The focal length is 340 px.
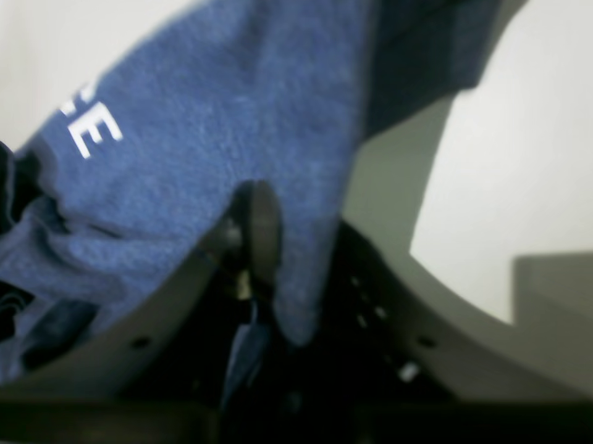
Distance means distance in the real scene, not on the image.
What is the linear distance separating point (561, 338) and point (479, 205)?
0.122 ft

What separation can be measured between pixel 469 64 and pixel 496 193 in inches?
1.32

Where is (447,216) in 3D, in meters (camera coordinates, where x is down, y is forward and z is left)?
(-0.001, 0.093, -0.042)

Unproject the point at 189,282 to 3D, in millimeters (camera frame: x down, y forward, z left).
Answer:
(13, 75, 24)

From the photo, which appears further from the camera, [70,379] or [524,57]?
[524,57]

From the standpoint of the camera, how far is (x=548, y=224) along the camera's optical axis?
8.0 cm

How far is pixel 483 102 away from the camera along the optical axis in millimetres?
86

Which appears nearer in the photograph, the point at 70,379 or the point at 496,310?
the point at 70,379

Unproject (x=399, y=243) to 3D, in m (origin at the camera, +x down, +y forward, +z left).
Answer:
(0.007, 0.101, -0.031)

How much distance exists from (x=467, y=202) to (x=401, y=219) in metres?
0.018

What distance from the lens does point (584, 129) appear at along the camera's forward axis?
75mm

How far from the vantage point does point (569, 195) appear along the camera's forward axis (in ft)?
0.252

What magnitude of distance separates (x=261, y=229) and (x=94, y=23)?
18.1 centimetres

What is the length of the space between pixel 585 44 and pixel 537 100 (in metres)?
0.014

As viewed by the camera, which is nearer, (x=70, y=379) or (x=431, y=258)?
(x=70, y=379)

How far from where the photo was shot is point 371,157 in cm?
10.2

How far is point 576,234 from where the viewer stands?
0.077 m

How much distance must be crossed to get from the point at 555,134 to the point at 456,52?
0.031 metres

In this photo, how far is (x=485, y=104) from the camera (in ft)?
0.281

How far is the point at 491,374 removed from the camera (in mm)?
52

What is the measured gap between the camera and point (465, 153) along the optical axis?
89 mm
